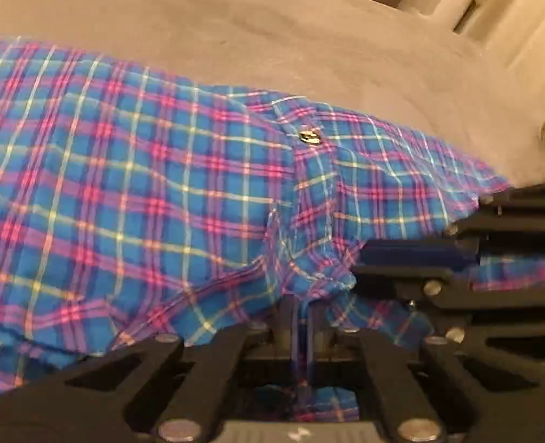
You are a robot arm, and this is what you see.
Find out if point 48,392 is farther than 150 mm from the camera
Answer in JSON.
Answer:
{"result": false}
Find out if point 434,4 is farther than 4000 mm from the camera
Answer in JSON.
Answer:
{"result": false}
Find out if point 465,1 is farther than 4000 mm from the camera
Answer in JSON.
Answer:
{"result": false}
